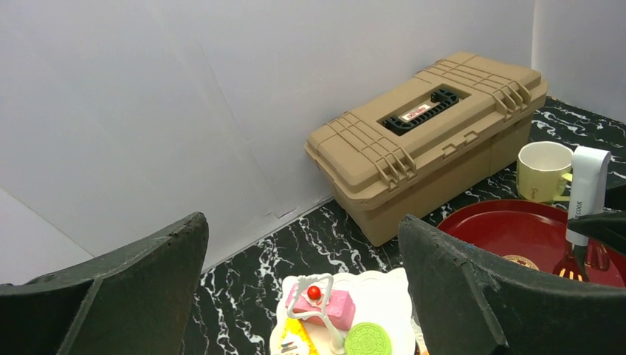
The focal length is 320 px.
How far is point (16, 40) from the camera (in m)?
0.475
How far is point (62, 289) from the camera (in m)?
0.062
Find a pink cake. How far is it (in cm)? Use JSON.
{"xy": [339, 307], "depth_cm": 31.1}
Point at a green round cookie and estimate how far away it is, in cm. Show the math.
Location: (368, 342)
Opposite edges: (345, 338), (389, 338)
Span in pixels = 389 - 345 = 44 px
Real span ≈ 4.1 cm
Depth = focal length × real span / span in pixels = 320 × 4.1 / 44 = 29.8 cm
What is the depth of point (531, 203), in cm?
60.7
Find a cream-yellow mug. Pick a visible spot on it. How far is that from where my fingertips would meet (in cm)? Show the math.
Where the fingertips would meet: pixel (302, 218), depth ≈ 14.9 cm
Cream-yellow mug: pixel (544, 157), depth ≈ 58.0 cm
Ahead = object depth - fingertip depth = 58.0 - 14.9 = 43.1 cm
Right of the fingertips ≈ 43.8 cm
Down from the fingertips ≈ -6.1 cm
Distance = √(ahead² + right² + down²) = √(43.1² + 43.8² + (-6.1)²) = 61.8 cm
